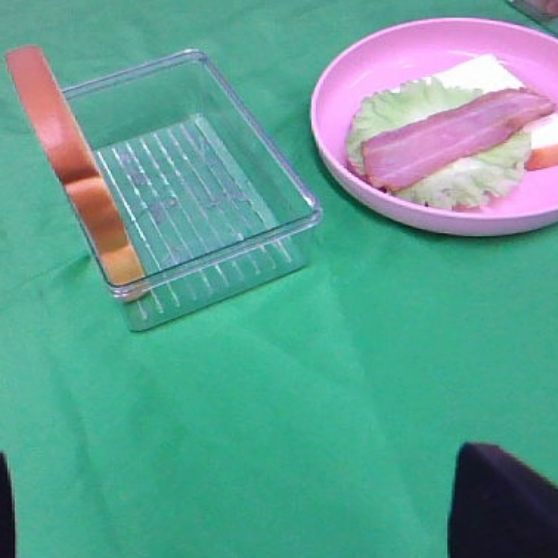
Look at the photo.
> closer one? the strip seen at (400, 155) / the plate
The strip
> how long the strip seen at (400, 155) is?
Approx. 0.129 meters
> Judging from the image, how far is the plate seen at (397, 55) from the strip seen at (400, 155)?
Approx. 0.136 meters
